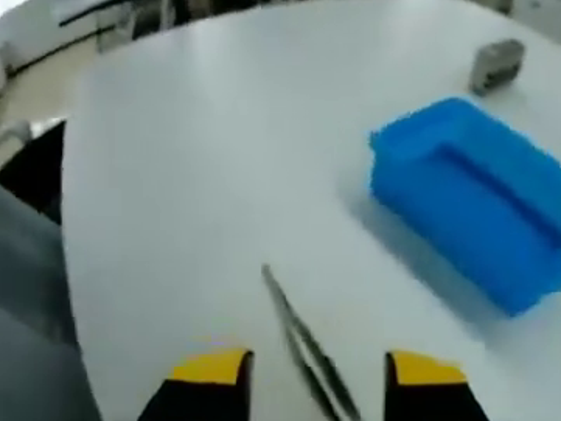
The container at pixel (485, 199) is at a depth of 24.0 cm.
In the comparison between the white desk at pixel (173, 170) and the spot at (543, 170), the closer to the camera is the spot at (543, 170).
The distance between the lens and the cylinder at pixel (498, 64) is 32.4 cm.
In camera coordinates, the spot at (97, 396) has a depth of 16.0 cm.
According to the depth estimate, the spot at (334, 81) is 38.5 cm from the camera.
